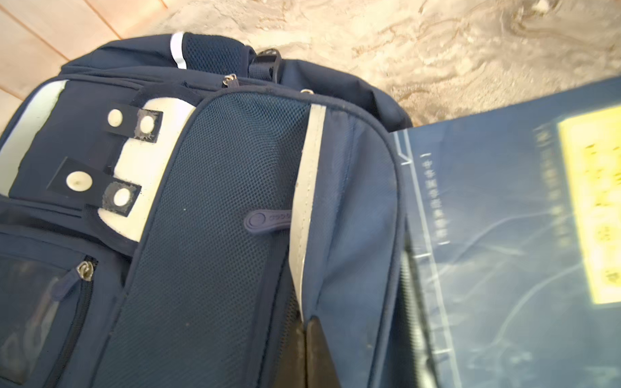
Query: Which would the camera see as farther away: the point at 176,69 or the point at 184,166?
Result: The point at 176,69.
Query: how far away is the point at 121,168 from the camera in this shot
In millimeters, please.
Result: 170 millimeters.
Query: Note to self: check how much farther the point at 76,89 is from the camera than the point at 298,251. In millimeters, please.
Result: 93 millimeters.
Query: How much distance separates the camera from the point at 195,172 in millimeters?
Result: 141 millimeters.
